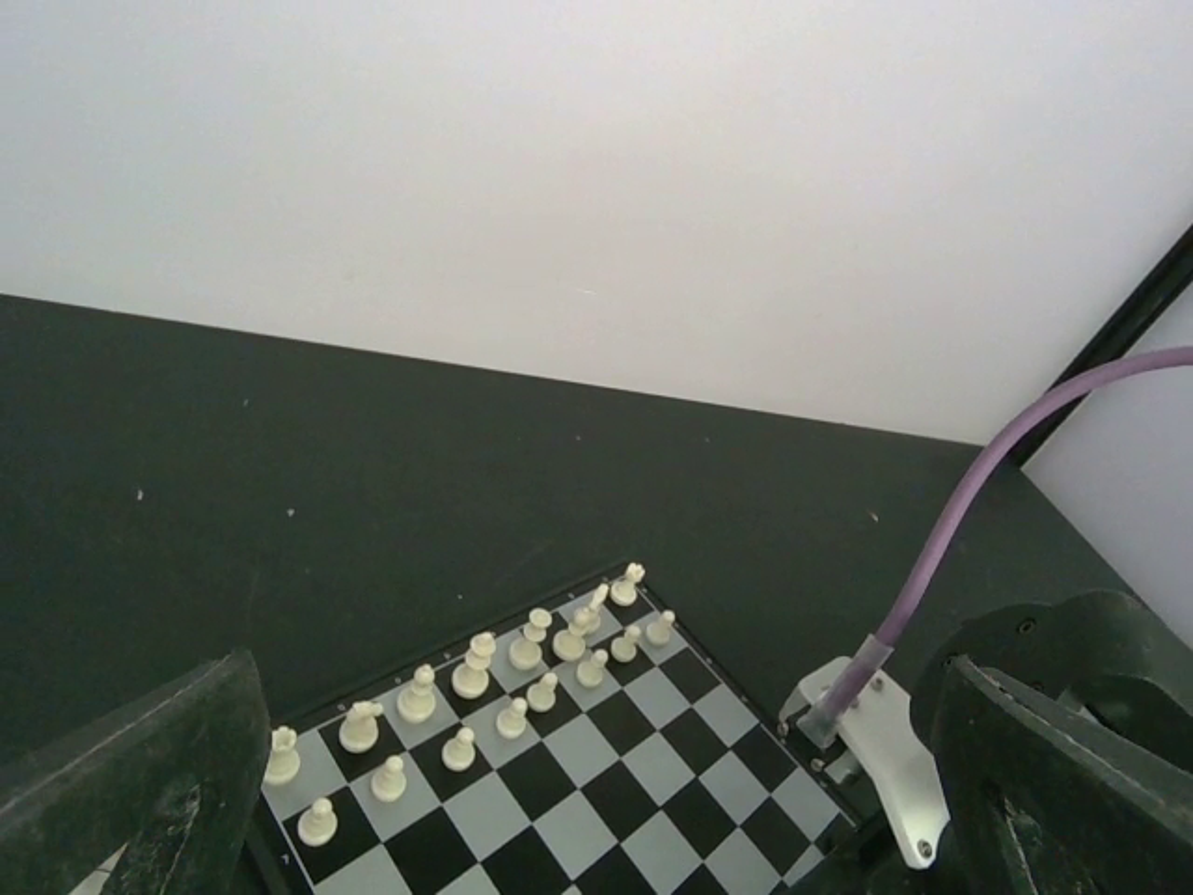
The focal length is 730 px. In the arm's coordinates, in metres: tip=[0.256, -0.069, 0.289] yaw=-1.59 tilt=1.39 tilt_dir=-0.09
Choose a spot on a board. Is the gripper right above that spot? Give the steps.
Board: pixel (653, 784)
Where the gripper would land: below the image
Error right in the image ≈ 0.121 m
Error up in the image ≈ 0.150 m
Image right, in the arm's axes = (cos(yaw), sin(yaw)) = (cos(-1.59), sin(-1.59)) = (-0.019, -1.000)
Image up, in the arm's axes = (-sin(yaw), cos(yaw)) = (1.000, -0.019)
Move = error right × image right + error up × image up = 0.121 × (-0.019, -1.000) + 0.150 × (1.000, -0.019) = (0.148, -0.124) m
Goal = tip + move = (0.256, -0.069) + (0.148, -0.124) = (0.404, -0.193) m
Length of the move = √(0.148² + (-0.124)²) = 0.193 m
Lined up (within 0.02 m)? 0.193 ≥ 0.02, so no
